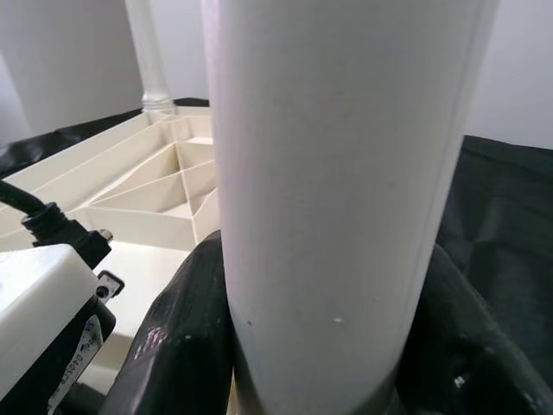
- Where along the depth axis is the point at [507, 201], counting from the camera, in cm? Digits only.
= 38
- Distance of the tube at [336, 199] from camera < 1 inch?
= No.
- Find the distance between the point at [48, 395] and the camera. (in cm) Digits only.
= 10
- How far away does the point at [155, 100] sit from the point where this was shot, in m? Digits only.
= 0.55
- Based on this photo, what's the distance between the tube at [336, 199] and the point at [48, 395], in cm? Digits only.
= 10
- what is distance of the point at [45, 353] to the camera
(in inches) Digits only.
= 4
